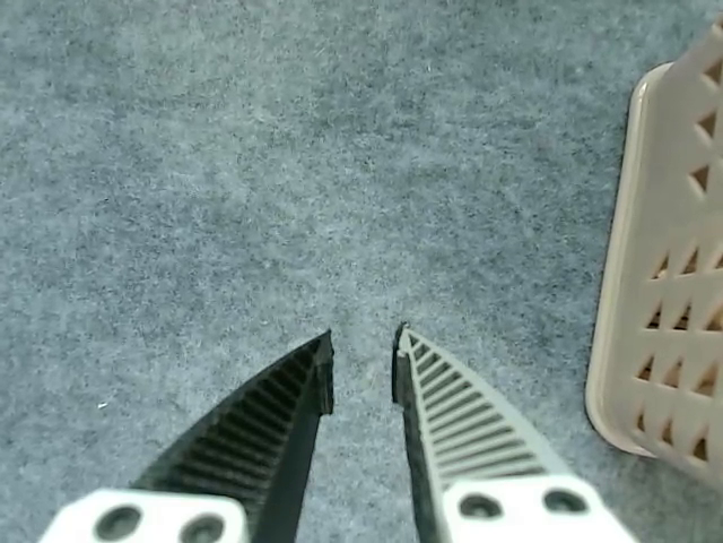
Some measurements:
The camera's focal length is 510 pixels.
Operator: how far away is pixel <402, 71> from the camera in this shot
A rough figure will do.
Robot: Approximately 20 centimeters
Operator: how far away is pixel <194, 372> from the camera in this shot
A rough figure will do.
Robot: Approximately 19 centimeters
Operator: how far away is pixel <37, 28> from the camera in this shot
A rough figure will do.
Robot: Approximately 21 centimeters
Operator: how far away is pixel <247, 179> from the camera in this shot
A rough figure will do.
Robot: Approximately 20 centimeters
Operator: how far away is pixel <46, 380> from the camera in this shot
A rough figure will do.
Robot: Approximately 20 centimeters
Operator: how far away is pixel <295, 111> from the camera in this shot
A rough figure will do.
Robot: Approximately 20 centimeters
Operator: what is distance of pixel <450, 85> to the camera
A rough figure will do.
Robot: Approximately 20 centimeters
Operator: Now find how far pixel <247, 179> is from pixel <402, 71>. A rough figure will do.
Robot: Approximately 7 centimeters
